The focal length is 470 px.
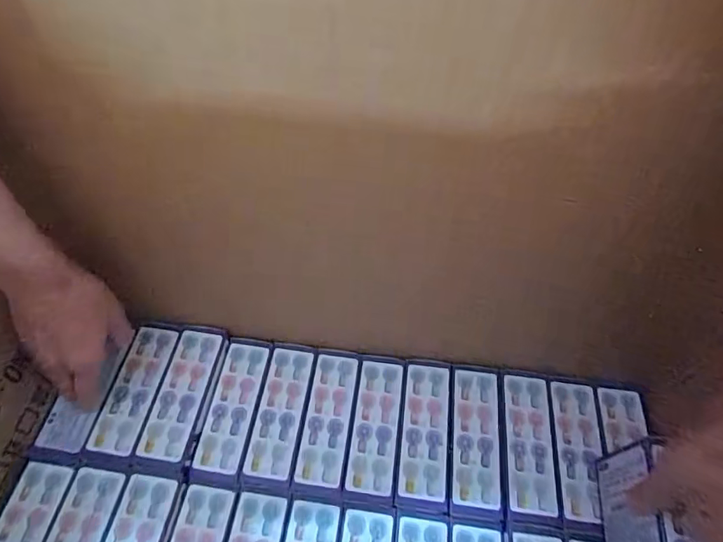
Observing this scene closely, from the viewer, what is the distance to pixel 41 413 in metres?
0.420

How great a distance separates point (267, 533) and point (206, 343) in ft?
0.596

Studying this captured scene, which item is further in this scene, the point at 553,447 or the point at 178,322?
the point at 178,322

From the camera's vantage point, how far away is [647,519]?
13.33 inches

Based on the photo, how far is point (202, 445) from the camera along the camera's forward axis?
1.405ft

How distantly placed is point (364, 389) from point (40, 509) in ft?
0.943

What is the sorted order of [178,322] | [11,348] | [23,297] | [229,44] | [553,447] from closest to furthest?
[229,44] < [23,297] < [11,348] < [553,447] < [178,322]

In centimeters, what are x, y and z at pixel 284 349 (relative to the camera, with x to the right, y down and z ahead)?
(-7.9, 8.0, 47.9)

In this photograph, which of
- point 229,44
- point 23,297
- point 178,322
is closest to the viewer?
point 229,44

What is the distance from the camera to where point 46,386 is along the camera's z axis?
422 millimetres

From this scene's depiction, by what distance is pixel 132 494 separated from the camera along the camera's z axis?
39.1 cm

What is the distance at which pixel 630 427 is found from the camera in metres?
0.444

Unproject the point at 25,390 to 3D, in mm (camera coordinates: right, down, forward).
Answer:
(-288, 103, 402)

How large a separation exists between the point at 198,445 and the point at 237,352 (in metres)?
0.094

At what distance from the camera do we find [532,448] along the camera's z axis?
0.431 metres

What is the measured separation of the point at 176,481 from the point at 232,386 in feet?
0.309

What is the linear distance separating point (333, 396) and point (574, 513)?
0.232 m

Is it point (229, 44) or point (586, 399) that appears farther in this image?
point (586, 399)

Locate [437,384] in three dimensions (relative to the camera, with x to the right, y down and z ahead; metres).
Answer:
(0.075, 0.112, 0.462)

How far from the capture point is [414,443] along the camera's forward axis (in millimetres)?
430

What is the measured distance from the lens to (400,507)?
0.405 m
